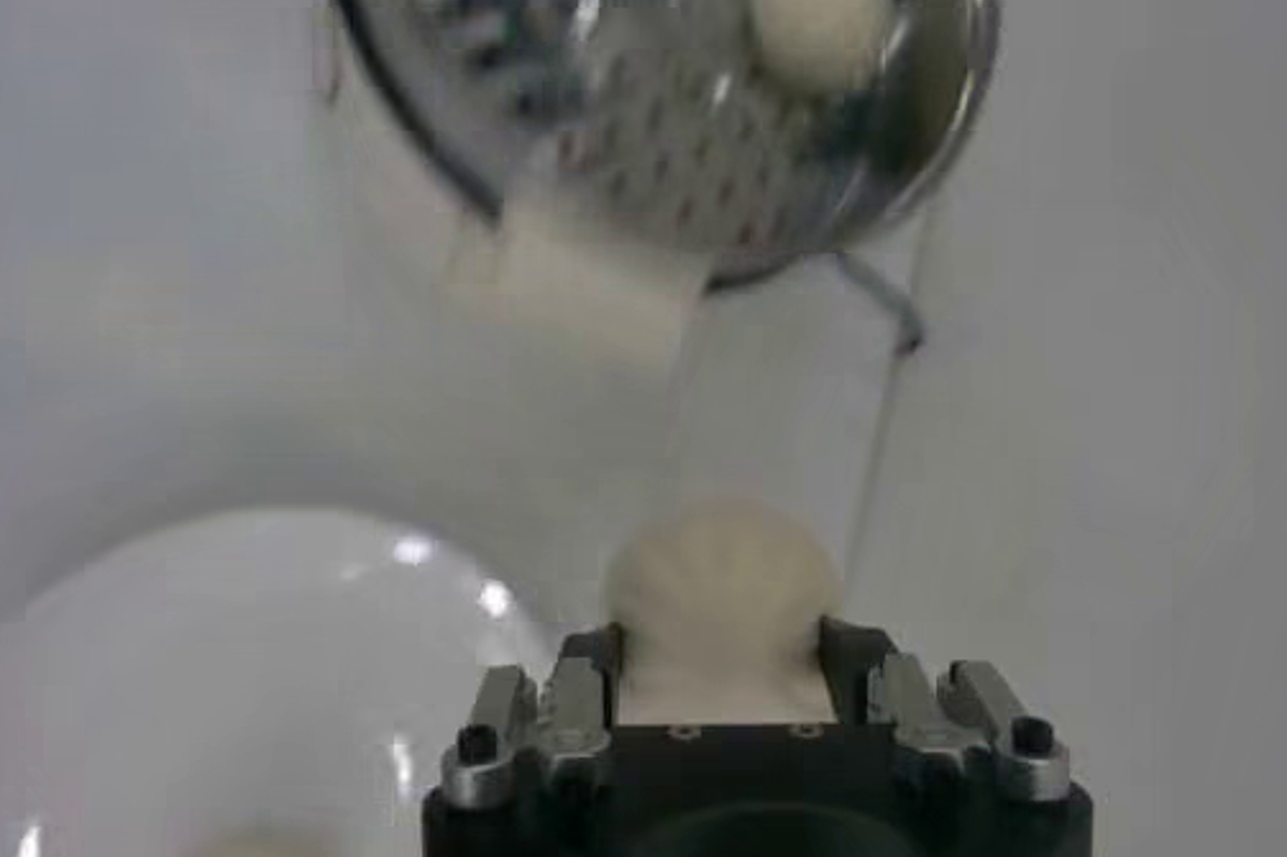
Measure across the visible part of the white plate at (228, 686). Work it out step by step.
Physical size ≈ 16.3 cm
Edges: (221, 518), (221, 832)
Size in pixels = 832 - 518 = 314 px
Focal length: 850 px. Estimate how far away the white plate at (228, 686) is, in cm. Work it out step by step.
Depth = focal length · physical size / size in pixels = 850 · 16.3 / 314 = 44.1 cm
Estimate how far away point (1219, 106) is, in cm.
50.2
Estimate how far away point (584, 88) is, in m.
0.373
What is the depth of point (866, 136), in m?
0.428
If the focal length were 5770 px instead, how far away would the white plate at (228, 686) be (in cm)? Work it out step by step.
Depth = focal length · physical size / size in pixels = 5770 · 16.3 / 314 = 299.5 cm
